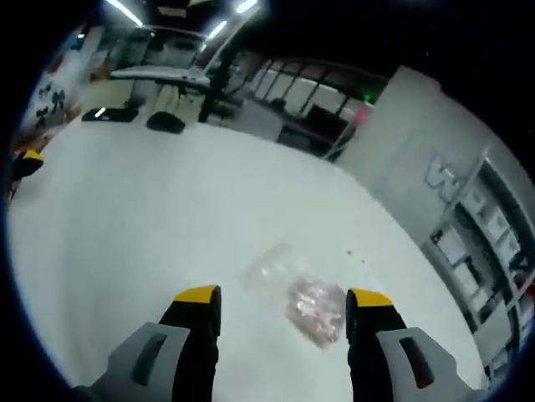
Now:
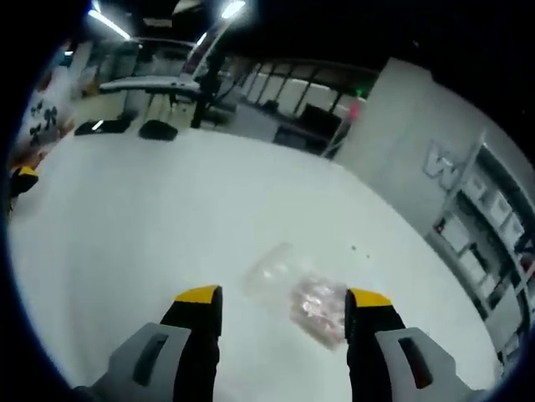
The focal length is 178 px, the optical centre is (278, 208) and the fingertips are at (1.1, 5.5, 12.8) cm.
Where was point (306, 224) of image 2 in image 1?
[305, 226]
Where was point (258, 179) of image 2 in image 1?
[262, 178]
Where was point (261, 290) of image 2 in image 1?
[259, 286]
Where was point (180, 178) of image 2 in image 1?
[186, 173]
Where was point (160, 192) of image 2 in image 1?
[165, 185]
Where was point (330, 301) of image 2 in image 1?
[323, 302]
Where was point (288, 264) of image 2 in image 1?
[286, 264]
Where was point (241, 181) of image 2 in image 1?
[245, 179]
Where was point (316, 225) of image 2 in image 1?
[315, 227]
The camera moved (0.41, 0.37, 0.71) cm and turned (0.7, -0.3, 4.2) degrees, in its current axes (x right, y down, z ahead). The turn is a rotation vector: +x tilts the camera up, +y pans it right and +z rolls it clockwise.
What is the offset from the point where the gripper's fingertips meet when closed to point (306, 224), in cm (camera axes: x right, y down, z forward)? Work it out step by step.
In image 1: (305, 226)
Lens distortion: small
Without the rotation = (305, 226) rotated by (-0.7, 0.3, -4.2) degrees = (307, 226)
Parallax in y = 226 - 224 = 2 px, too small to triangulate
Estimated depth ~ 28.8 cm
Right of the camera = (x - centre x) * depth / focal length = (306 - 278) * 28.8 / 178 = 4.5 cm
Down from the camera = (y - centre y) * depth / focal length = (224 - 208) * 28.8 / 178 = 2.6 cm
From the fingertips = (right, down, depth) - fingertips = (4.5, 2.6, 28.8) - (1.1, 5.5, 12.8) = (3.4, -2.9, 16.0) cm
Would closing now pinch that exact spot? no
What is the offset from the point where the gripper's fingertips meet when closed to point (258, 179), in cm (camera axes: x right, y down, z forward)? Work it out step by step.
In image 1: (262, 178)
Lens distortion: small
Without the rotation = (262, 178) rotated by (-0.7, 0.3, -4.2) degrees = (261, 181)
Parallax in x = 261 - 258 = 3 px, too small to triangulate
Estimated depth ~ 34.7 cm
Right of the camera = (x - centre x) * depth / focal length = (258 - 278) * 34.7 / 178 = -3.9 cm
Down from the camera = (y - centre y) * depth / focal length = (179 - 208) * 34.7 / 178 = -5.7 cm
From the fingertips = (right, down, depth) - fingertips = (-3.9, -5.7, 34.7) - (1.1, 5.5, 12.8) = (-5.0, -11.2, 21.9) cm
Would closing now pinch that exact spot? no
